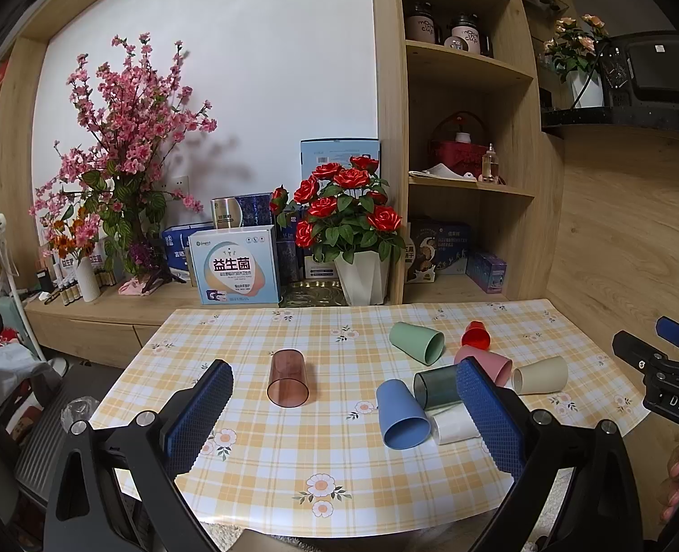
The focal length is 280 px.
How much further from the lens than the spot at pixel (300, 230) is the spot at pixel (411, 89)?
13.2 cm.

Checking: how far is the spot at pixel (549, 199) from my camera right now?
64.8 cm.

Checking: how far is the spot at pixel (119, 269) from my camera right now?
103.4 cm.

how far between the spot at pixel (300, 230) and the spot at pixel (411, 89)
68.8 cm.

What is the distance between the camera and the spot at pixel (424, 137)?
89.5 cm.

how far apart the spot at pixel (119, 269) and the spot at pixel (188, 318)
72.3 cm.

